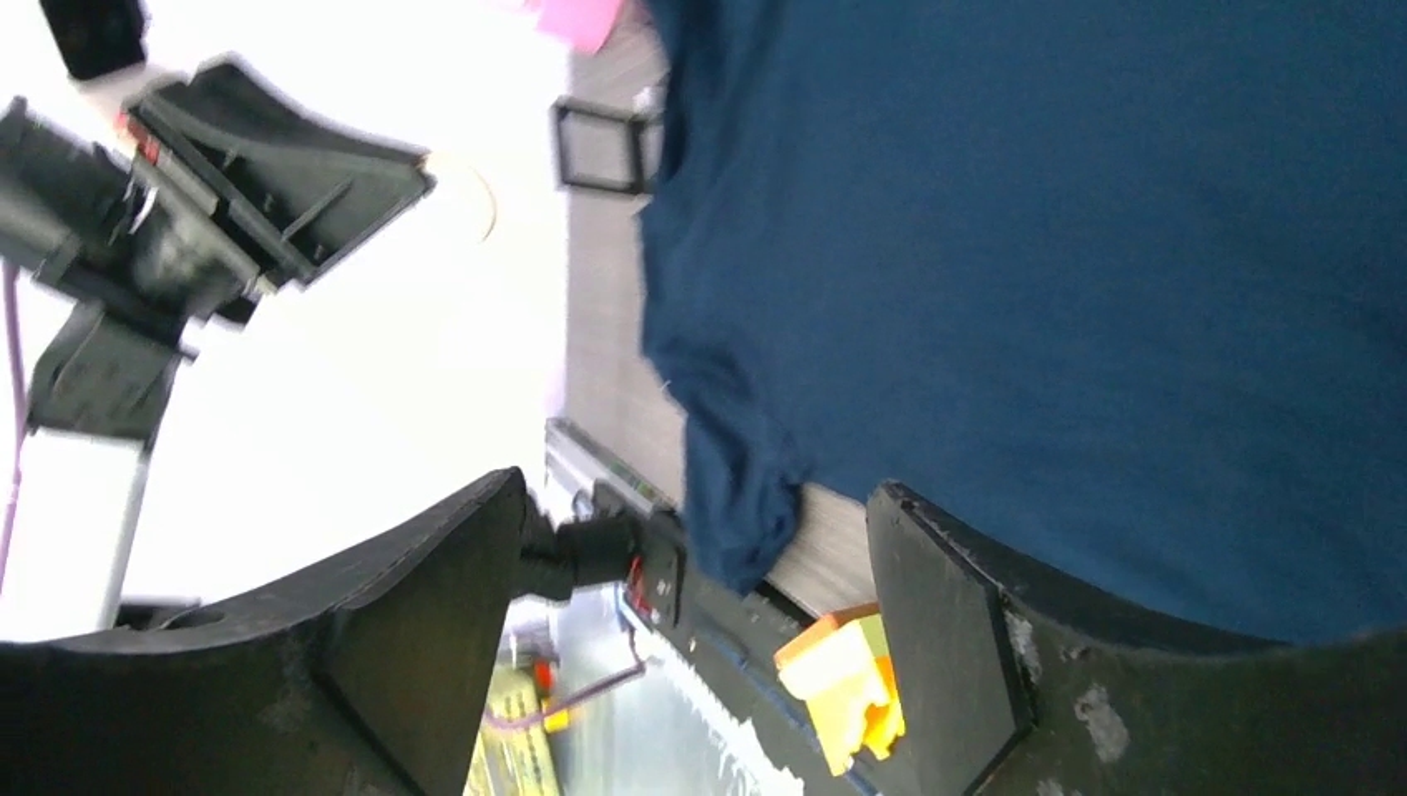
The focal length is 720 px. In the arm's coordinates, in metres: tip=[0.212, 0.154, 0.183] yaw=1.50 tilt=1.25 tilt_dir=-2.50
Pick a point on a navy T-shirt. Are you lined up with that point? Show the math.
Navy T-shirt: at (1022, 223)
Where the gripper would land if lowered straight down: (1180, 436)
Gap right in the picture ≈ -0.062 m
Gap up in the picture ≈ 0.076 m
Picture right, in the arm's axes = (cos(yaw), sin(yaw)) = (cos(1.50), sin(1.50)) = (0.071, 0.997)
Picture up, in the arm's axes = (-sin(yaw), cos(yaw)) = (-0.997, 0.071)
Move = gap right × picture right + gap up × picture up = -0.062 × (0.071, 0.997) + 0.076 × (-0.997, 0.071) = (-0.080, -0.056) m
Goal = tip + move = (0.212, 0.154) + (-0.080, -0.056) = (0.132, 0.098) m
Distance to move = √((-0.080)² + (-0.056)²) = 0.098 m
Lined up (within 0.02 m)? 0.098 ≥ 0.02, so no
